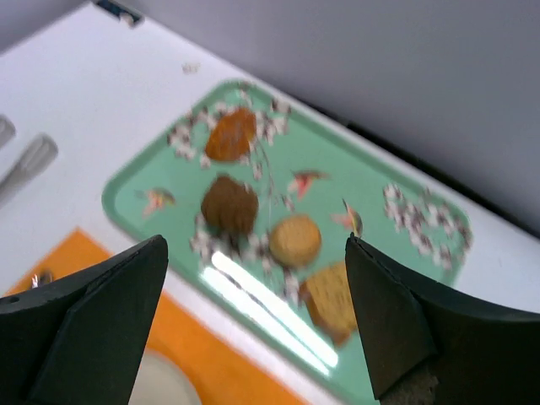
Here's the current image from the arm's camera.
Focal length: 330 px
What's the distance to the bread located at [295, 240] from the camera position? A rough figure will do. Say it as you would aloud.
Forty centimetres

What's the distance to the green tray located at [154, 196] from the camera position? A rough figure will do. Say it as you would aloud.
Forty-five centimetres

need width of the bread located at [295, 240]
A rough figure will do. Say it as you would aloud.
Six centimetres

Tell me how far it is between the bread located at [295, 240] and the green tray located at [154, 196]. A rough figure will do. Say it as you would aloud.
Twenty centimetres

